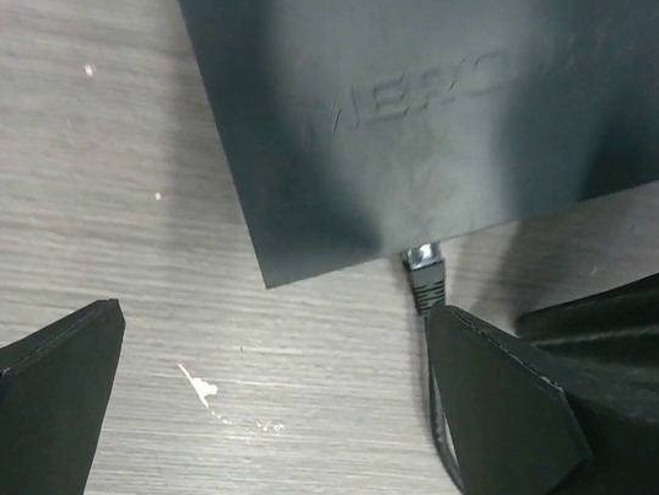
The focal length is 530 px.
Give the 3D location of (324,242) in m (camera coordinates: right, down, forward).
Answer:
(-0.002, -0.002, 0.171)

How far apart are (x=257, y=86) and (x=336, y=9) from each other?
30mm

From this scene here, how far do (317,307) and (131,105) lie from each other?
100mm

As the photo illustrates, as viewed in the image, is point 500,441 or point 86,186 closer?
point 500,441

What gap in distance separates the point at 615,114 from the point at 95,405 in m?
0.172

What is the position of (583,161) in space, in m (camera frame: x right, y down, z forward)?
(0.080, -0.027, 0.176)

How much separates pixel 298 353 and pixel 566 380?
135 millimetres

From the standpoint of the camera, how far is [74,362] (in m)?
0.112

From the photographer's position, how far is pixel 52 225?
0.177m

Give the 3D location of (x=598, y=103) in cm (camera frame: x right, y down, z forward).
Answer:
(8.2, -4.4, 16.9)

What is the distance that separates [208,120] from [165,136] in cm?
1.5

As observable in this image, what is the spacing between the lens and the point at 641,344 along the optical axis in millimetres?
162

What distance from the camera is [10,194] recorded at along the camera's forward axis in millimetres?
170

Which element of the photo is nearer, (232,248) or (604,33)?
(604,33)

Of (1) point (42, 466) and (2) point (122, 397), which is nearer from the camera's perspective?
(1) point (42, 466)

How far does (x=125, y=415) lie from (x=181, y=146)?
115mm

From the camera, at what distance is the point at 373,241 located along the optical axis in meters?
0.173

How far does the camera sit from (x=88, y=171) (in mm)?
173

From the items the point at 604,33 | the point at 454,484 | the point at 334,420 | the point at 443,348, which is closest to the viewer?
the point at 443,348

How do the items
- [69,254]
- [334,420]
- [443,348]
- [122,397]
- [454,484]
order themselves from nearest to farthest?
[443,348]
[69,254]
[122,397]
[334,420]
[454,484]

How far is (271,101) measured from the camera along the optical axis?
0.151 m

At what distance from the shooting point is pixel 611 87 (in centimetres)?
16.8

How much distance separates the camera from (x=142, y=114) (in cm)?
16.9
